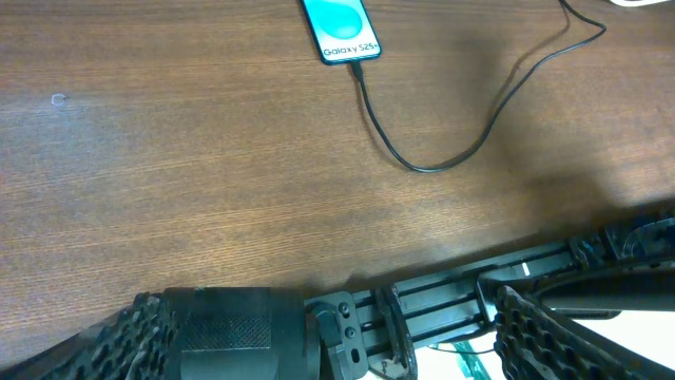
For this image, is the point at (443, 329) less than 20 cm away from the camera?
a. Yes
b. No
b.
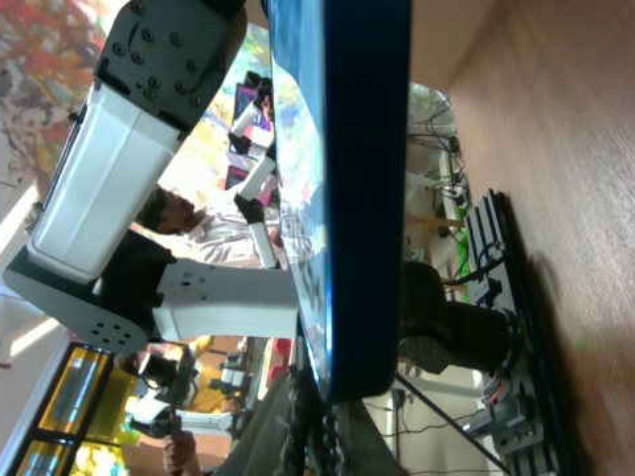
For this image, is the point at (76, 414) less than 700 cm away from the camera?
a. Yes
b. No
a.
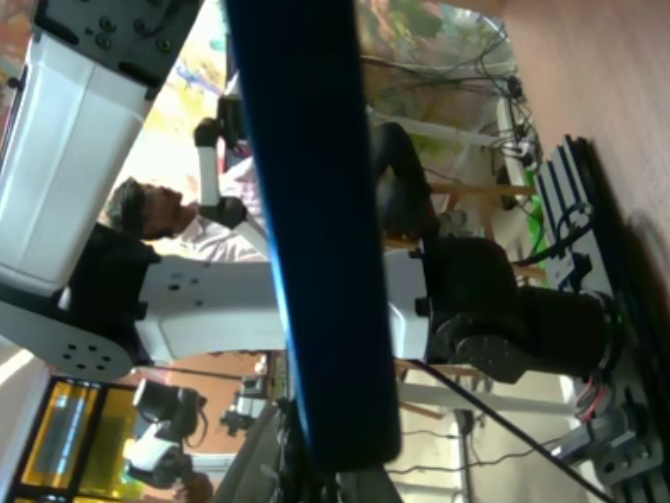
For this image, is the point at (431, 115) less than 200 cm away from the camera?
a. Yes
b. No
b.
